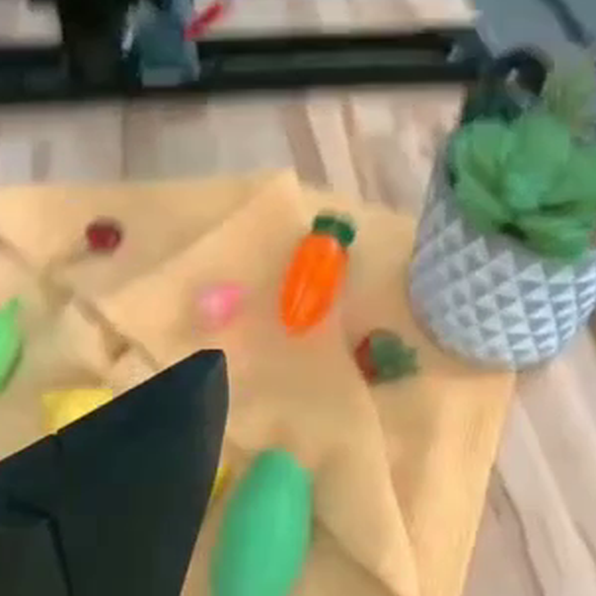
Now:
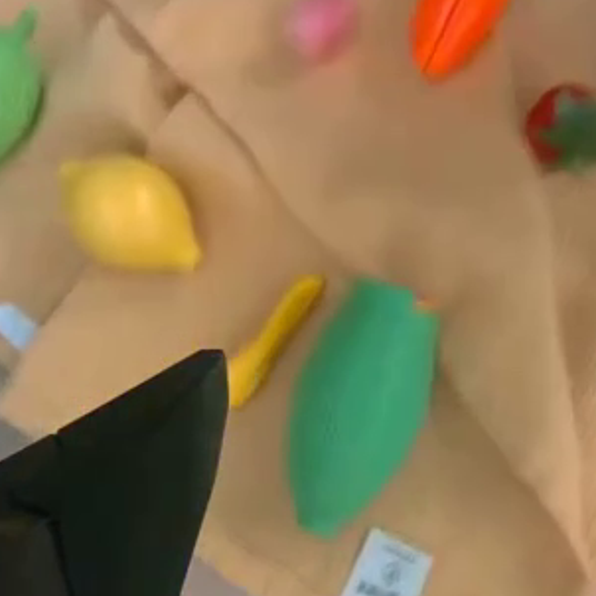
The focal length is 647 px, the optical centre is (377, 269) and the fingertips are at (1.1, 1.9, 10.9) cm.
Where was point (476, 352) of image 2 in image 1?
[338, 497]
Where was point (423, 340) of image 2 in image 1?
[304, 486]
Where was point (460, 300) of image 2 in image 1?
[325, 465]
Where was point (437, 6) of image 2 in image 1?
[295, 288]
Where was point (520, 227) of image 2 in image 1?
[358, 417]
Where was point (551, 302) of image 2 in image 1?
[383, 457]
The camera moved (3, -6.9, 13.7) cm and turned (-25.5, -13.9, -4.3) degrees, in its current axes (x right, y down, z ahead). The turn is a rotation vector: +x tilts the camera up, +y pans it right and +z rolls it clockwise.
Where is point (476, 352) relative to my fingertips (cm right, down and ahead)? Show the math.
Match in image 1: (338, 497)
Lens distortion: small
Without the rotation = (338, 497) rotated by (25.5, 13.9, 4.3) degrees = (491, 202)
Parallax in y = 202 - 352 = -150 px
Pixels from centre = 202 - 269 = -67 px
Depth = (focal length * move down - pixels from centre * move ahead) / parallax = (647 * (-6.9) - (-67) * 13.7) / (-150) = (-4464.3 - (-917.9)) / (-150) = -3546.4 / (-150) = 23.6 cm
Right of the camera = (x - centre x) * depth / focal length = (476 - 377) * 23.6 / 647 = 3.6 cm
Down from the camera = (y - centre y) * depth / focal length = (352 - 269) * 23.6 / 647 = 3.0 cm
Offset = (right, down, depth) - fingertips = (3.6, 3.0, 23.6) - (1.1, 1.9, 10.9) = (2.5, 1.1, 12.7) cm
Between the fingers? no
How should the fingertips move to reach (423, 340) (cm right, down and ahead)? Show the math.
Match in image 1: (304, 486)
Lens distortion: small
Without the rotation = (304, 486) rotated by (25.5, 13.9, 4.3) degrees = (459, 189)
Parallax in y = 189 - 340 = -151 px
Pixels from centre = 189 - 269 = -80 px
Depth = (focal length * move down - pixels from centre * move ahead) / parallax = (647 * (-6.9) - (-80) * 13.7) / (-151) = (-4464.3 - (-1096)) / (-151) = -3368.3 / (-151) = 22.3 cm
Right of the camera = (x - centre x) * depth / focal length = (423 - 377) * 22.3 / 647 = 1.6 cm
Down from the camera = (y - centre y) * depth / focal length = (340 - 269) * 22.3 / 647 = 2.4 cm
Offset = (right, down, depth) - fingertips = (1.6, 2.4, 22.3) - (1.1, 1.9, 10.9) = (0.5, 0.5, 11.4) cm
Between the fingers? no
